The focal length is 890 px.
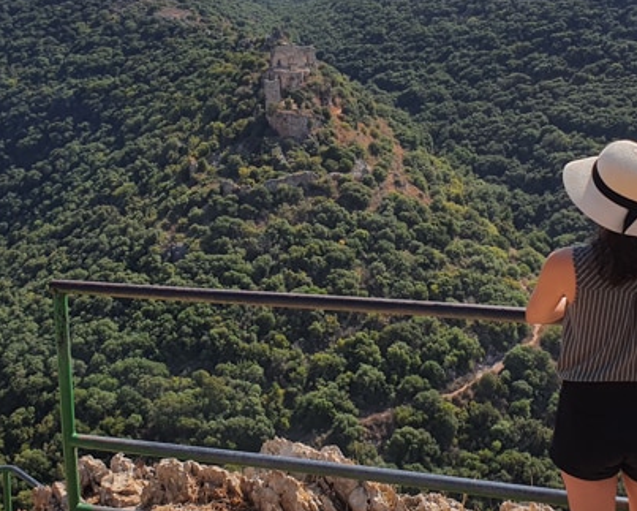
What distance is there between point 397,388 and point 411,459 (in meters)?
3.06

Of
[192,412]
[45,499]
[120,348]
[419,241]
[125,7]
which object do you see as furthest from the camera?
[125,7]

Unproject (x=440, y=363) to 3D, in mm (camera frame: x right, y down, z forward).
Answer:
(3468, 3025, 25397)

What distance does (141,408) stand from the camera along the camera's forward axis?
65.7ft

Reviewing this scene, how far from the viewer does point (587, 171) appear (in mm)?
2123

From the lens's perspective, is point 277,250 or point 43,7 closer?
point 277,250

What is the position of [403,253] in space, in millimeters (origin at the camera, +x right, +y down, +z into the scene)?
(3134, -76, 32409)

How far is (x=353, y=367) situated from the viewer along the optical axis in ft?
80.4

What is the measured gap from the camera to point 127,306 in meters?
26.8

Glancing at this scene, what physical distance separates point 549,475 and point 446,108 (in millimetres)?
35631

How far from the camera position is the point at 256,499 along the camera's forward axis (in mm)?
4423

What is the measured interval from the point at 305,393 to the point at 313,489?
1892 cm

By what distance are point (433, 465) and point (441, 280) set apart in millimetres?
10753

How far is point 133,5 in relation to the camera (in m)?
60.9

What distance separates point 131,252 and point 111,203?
19.6 ft

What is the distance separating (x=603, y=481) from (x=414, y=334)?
2468 cm

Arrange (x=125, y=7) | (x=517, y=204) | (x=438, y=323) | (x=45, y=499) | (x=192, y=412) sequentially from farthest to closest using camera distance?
1. (x=125, y=7)
2. (x=517, y=204)
3. (x=438, y=323)
4. (x=192, y=412)
5. (x=45, y=499)

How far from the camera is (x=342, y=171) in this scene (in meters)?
37.8

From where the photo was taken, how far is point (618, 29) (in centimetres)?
5465

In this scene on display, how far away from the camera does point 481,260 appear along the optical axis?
1306 inches

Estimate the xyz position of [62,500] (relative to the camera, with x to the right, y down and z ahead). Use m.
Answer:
(-1.76, 1.67, 6.35)

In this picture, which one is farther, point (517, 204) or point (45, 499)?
point (517, 204)

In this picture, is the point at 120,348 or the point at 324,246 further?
the point at 324,246
